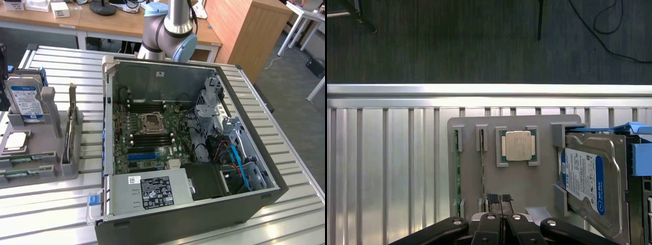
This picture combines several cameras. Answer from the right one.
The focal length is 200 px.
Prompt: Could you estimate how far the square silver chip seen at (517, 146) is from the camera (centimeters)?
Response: About 29.6 centimeters

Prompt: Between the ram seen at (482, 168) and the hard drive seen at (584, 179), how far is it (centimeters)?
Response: About 14.1 centimeters

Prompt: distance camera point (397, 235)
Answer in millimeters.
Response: About 306 millimeters

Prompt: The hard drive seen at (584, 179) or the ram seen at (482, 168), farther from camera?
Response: The ram

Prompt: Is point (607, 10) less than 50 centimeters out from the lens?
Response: No

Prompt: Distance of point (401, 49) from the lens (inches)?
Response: About 45.1 inches

